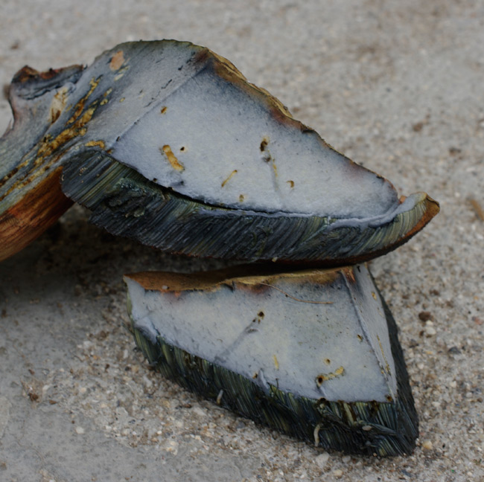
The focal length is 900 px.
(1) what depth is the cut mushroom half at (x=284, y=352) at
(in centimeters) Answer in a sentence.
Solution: The cut mushroom half at (x=284, y=352) sits about 15.4 centimetres away.
